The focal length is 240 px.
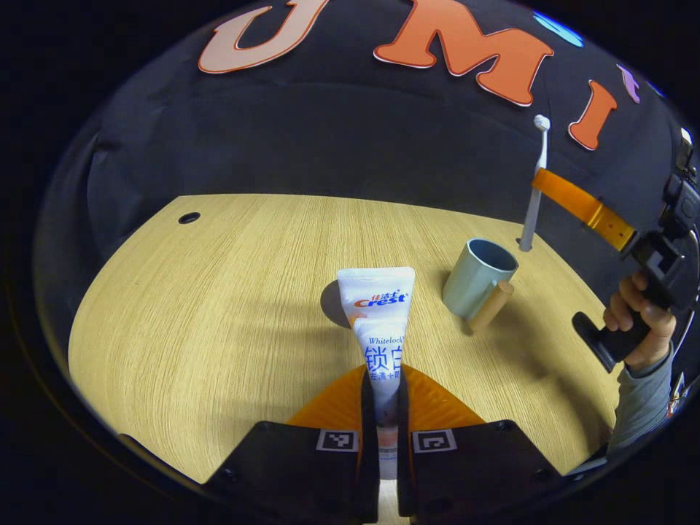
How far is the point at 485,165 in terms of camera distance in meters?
0.461

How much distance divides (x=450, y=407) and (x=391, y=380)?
0.031 metres

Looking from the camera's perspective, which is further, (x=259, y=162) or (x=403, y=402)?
(x=259, y=162)

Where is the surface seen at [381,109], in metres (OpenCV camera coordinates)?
(0.051, -0.361, 0.376)

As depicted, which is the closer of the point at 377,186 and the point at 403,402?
the point at 403,402

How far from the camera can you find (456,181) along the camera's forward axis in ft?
1.675

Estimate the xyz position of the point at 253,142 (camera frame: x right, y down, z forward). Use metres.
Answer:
(-0.230, -0.303, 0.426)

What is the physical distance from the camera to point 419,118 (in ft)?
1.270

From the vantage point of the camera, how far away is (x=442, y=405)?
73mm

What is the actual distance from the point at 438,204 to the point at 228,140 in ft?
1.872

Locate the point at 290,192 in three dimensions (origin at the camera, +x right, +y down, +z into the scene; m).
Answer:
(-0.159, -0.203, 0.563)

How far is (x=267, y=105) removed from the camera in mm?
354

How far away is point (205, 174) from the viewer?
1.573ft

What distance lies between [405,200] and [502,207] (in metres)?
0.303

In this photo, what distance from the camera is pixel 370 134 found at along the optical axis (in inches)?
16.91

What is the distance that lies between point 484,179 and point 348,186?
356mm

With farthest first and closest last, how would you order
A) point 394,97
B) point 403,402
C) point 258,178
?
point 258,178 → point 394,97 → point 403,402

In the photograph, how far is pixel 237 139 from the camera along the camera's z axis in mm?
412

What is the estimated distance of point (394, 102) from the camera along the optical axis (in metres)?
0.360

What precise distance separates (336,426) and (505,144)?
648 mm

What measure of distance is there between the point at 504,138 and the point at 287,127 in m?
0.504

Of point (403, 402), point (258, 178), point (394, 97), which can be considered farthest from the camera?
point (258, 178)

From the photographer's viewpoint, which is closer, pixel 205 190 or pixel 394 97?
pixel 394 97
